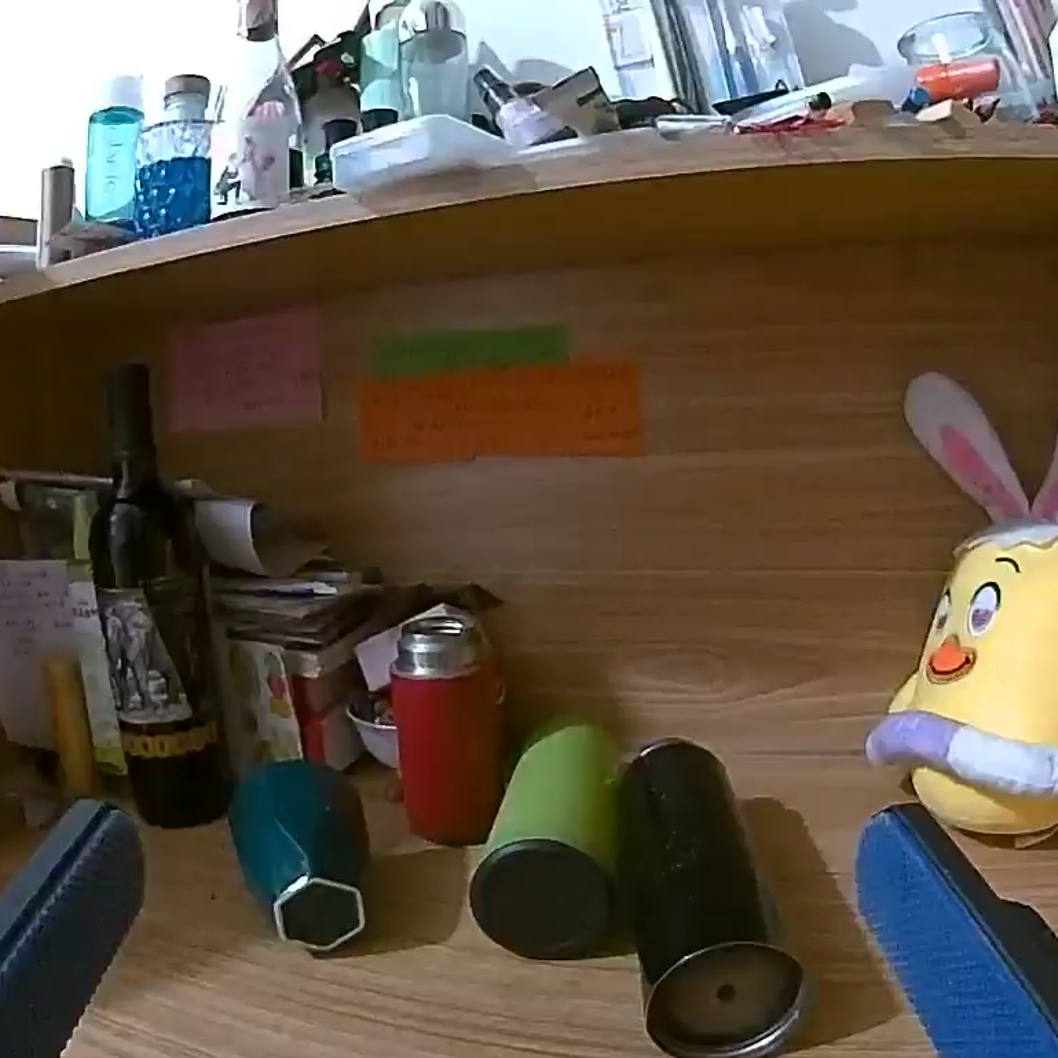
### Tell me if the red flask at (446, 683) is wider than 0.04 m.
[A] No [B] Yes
[B]

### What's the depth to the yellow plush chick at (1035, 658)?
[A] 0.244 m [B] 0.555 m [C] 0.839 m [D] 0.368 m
[D]

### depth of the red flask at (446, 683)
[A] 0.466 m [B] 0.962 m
[A]

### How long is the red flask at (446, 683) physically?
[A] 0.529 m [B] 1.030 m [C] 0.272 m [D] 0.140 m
[D]

